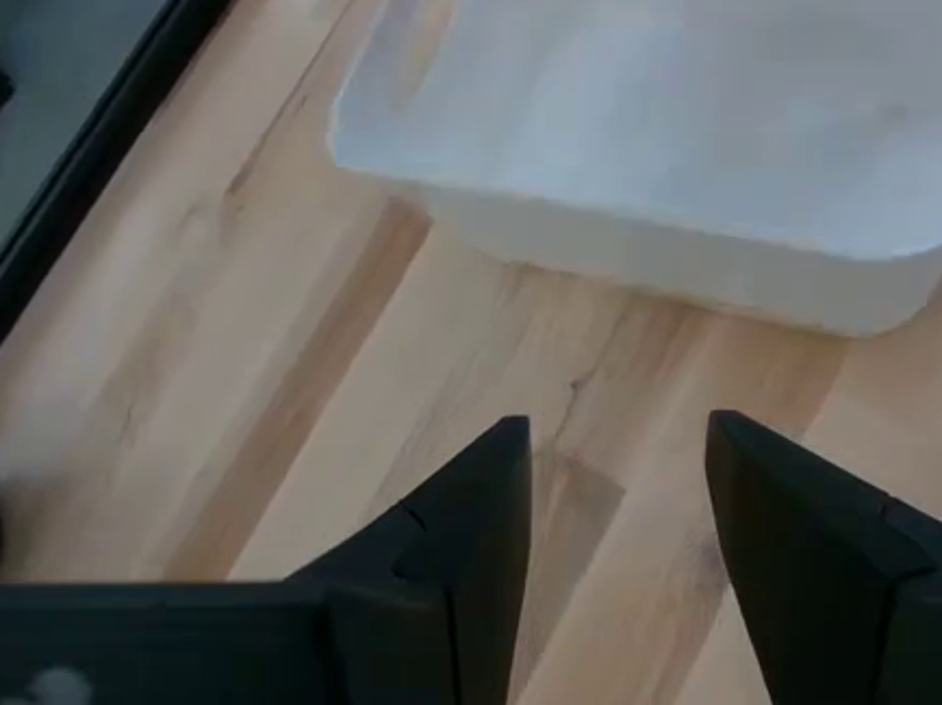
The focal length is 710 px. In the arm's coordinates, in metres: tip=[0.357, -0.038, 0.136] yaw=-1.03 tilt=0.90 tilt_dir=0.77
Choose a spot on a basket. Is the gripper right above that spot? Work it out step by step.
Basket: at (765, 120)
Where the gripper would land: (709, 589)
Offset right in the picture ≈ 0.043 m
Offset up in the picture ≈ 0.168 m
Picture right, in the arm's axes = (cos(yaw), sin(yaw)) = (cos(-1.03), sin(-1.03)) = (0.515, -0.857)
Picture up, in the arm's axes = (-sin(yaw), cos(yaw)) = (0.857, 0.515)
Move = offset right · picture right + offset up · picture up = 0.043 · (0.515, -0.857) + 0.168 · (0.857, 0.515) = (0.166, 0.050) m
New position = tip + move = (0.357, -0.038) + (0.166, 0.050) = (0.523, 0.012) m
Length of the move = √(0.166² + 0.050²) = 0.173 m
Lined up (within 0.02 m)? 0.173 ≥ 0.02, so no
